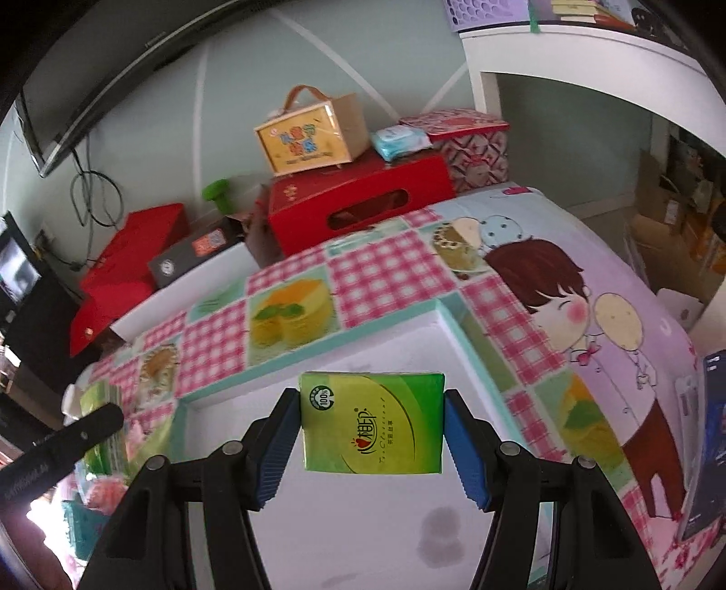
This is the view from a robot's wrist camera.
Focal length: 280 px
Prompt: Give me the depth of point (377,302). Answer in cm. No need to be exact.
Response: 29 cm

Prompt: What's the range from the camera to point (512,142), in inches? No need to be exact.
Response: 25 in

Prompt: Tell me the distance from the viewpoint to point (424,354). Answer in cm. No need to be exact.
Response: 24 cm

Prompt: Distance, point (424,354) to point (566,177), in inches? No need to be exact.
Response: 40 in

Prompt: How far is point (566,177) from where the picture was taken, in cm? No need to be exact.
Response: 73 cm

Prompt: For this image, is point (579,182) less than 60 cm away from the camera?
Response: no

